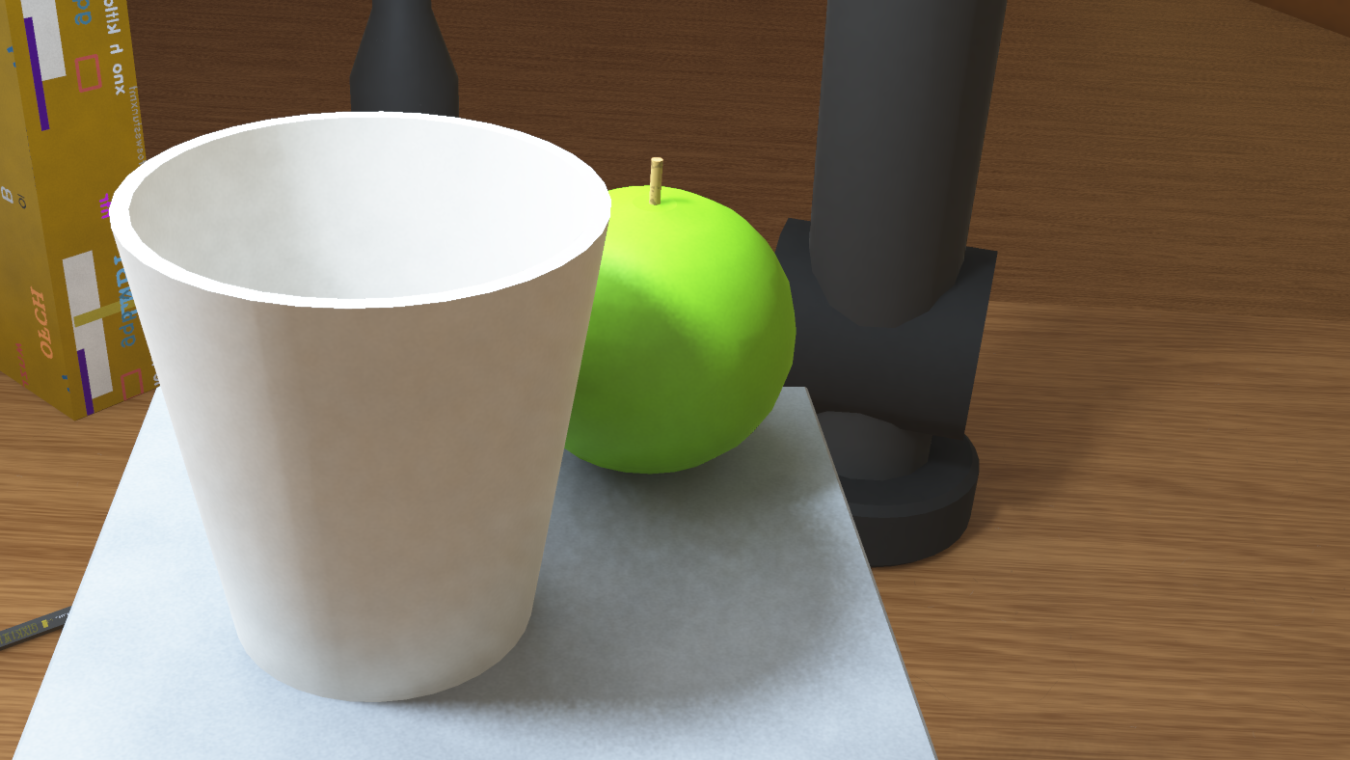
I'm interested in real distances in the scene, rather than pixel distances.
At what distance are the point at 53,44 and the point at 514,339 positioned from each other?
529mm

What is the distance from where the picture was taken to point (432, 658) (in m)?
0.271

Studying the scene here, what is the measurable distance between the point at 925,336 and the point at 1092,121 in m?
2.615

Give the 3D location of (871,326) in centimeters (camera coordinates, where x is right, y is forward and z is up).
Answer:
(8.5, 64.7, 2.3)

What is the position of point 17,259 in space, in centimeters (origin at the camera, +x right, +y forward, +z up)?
(-32.4, 73.4, 5.9)

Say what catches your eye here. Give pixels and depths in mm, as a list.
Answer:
- cup [374, 408]: 232 mm

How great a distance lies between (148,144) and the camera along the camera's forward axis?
8.766 ft

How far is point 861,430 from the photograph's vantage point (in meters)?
0.679

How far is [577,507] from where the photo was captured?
0.332m

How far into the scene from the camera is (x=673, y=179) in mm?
2676

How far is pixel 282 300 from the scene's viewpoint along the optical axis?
0.220 meters

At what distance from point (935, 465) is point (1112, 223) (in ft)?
6.724

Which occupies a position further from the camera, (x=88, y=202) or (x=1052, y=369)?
(x=1052, y=369)

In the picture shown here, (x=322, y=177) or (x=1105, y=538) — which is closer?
(x=322, y=177)

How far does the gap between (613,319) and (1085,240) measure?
2.366m

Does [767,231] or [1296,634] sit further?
[767,231]

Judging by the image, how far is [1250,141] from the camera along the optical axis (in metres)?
3.041

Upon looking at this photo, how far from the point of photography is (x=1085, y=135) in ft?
9.880
